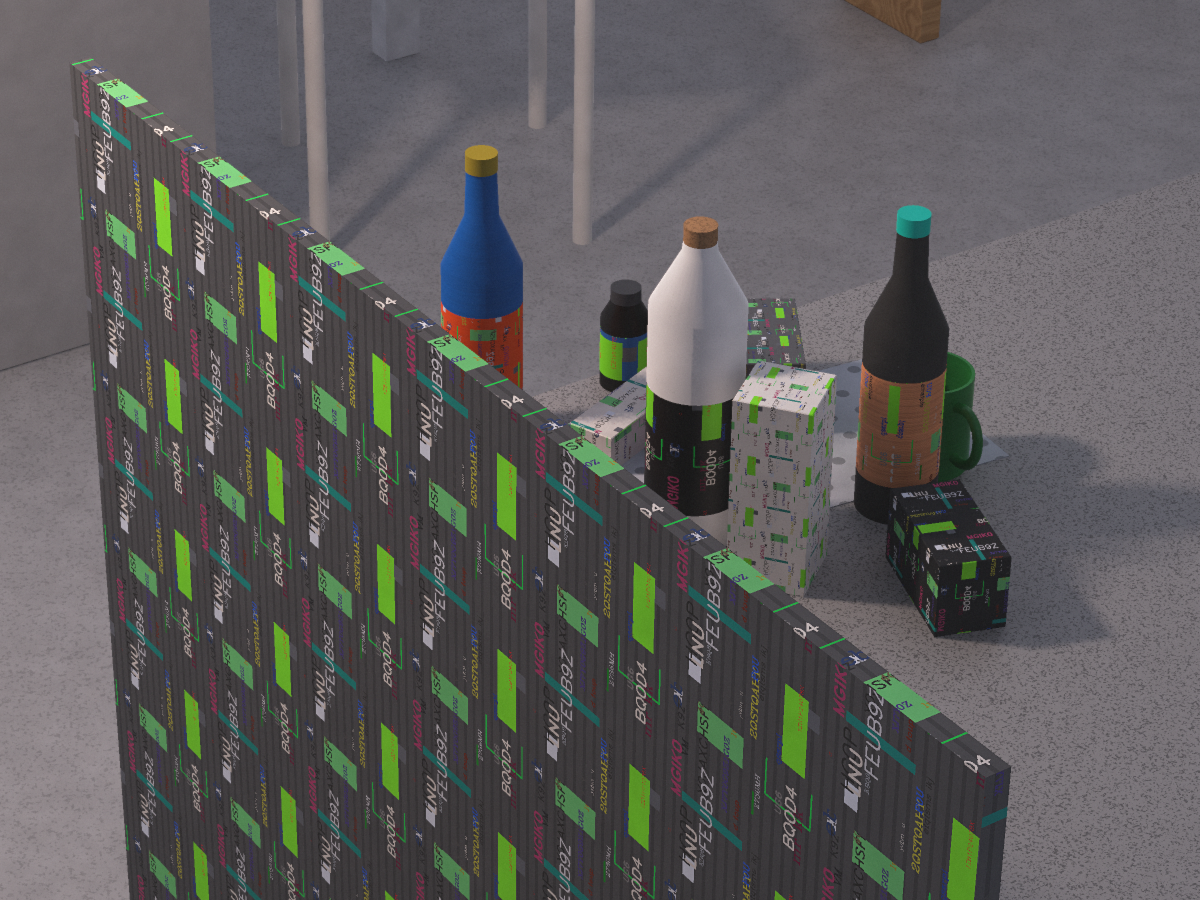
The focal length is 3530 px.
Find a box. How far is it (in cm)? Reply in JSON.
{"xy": [948, 558], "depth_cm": 304.3}
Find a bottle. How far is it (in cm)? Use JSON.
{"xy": [694, 378], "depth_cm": 308.1}
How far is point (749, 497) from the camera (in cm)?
308.7
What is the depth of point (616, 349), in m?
3.393
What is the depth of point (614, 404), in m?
3.322
